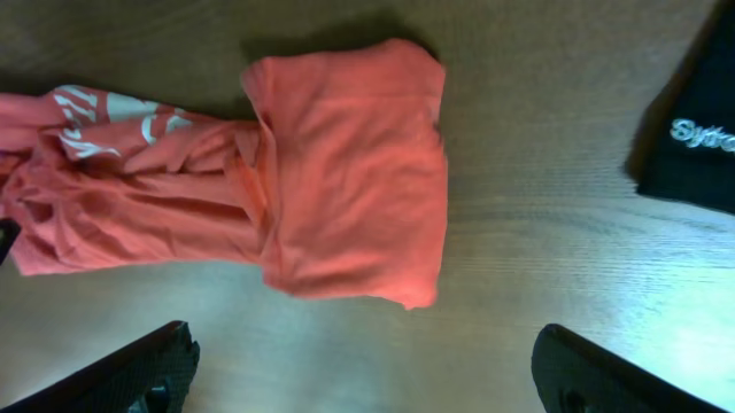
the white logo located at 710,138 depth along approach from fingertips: 10 centimetres
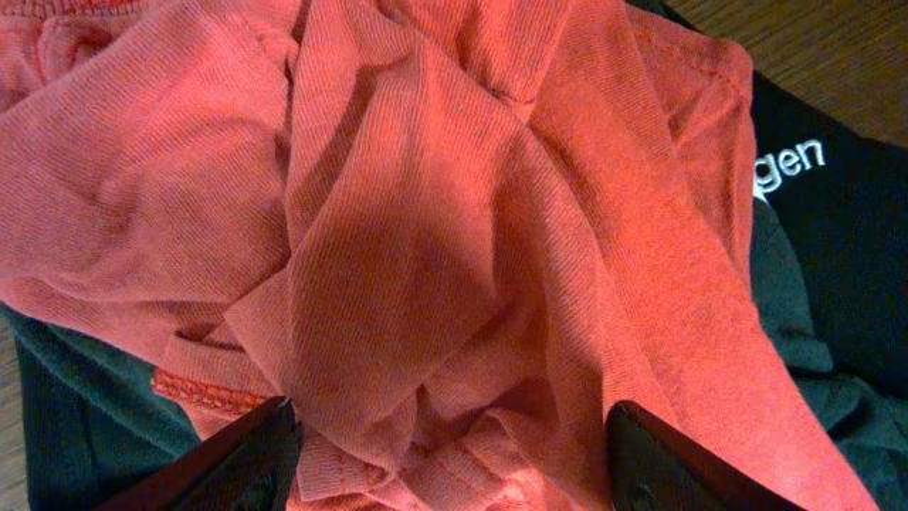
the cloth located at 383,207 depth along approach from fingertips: 1 centimetre
